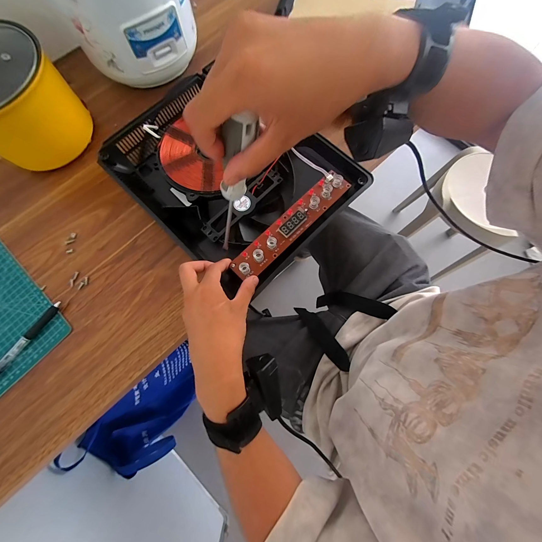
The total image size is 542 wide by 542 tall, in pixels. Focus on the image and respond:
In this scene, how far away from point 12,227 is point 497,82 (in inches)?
26.66

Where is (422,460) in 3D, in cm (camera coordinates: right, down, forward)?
(12.0, 15.0, 20.0)

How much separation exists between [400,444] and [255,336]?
356 mm

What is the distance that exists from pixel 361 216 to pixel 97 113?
586 mm

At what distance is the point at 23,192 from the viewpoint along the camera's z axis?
441 mm

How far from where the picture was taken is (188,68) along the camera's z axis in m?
0.500

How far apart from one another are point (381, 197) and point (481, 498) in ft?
3.925

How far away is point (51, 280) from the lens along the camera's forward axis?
39.2cm

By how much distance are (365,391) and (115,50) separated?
0.629 m

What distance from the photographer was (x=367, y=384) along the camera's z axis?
11.93 inches

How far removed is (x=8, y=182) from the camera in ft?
1.461

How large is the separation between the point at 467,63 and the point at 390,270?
359mm

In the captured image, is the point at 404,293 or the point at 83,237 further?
the point at 404,293

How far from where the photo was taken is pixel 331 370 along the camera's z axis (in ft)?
1.503

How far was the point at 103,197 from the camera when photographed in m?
0.432

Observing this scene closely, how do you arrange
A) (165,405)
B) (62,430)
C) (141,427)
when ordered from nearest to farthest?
1. (62,430)
2. (141,427)
3. (165,405)

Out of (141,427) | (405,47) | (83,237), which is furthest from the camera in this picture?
(141,427)

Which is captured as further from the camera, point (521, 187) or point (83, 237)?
point (83, 237)

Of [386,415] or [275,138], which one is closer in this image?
[275,138]

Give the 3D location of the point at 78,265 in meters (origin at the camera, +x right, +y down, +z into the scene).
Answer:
(-0.303, -0.009, 0.398)

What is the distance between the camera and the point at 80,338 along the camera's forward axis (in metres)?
0.370

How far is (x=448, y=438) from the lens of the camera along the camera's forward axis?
0.644 feet

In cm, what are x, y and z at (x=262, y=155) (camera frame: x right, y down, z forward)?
(-0.6, -8.3, 18.2)
